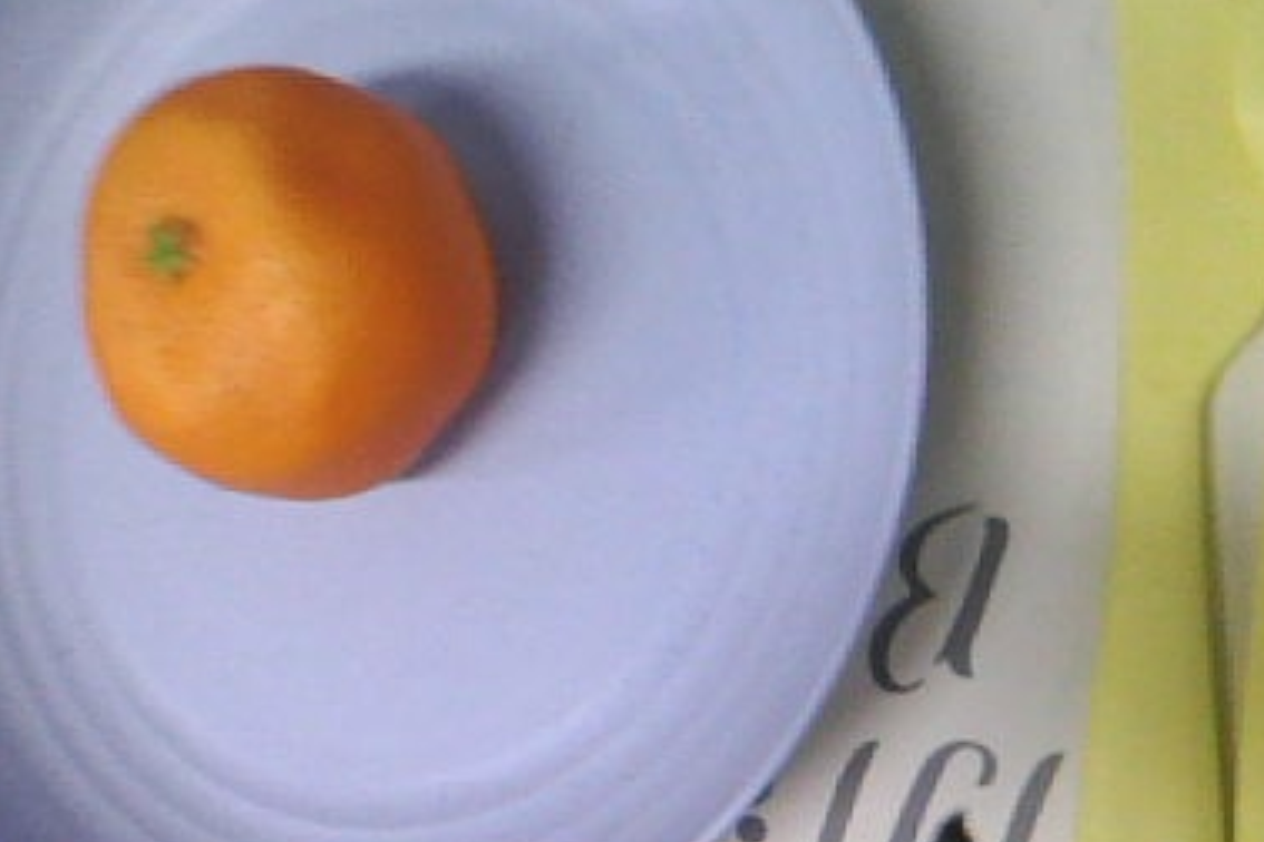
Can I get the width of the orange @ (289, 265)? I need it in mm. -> 68 mm
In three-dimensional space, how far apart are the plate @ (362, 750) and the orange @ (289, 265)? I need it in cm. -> 10.1 cm
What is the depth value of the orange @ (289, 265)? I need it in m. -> 0.251 m
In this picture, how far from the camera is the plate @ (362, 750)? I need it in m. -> 0.312 m
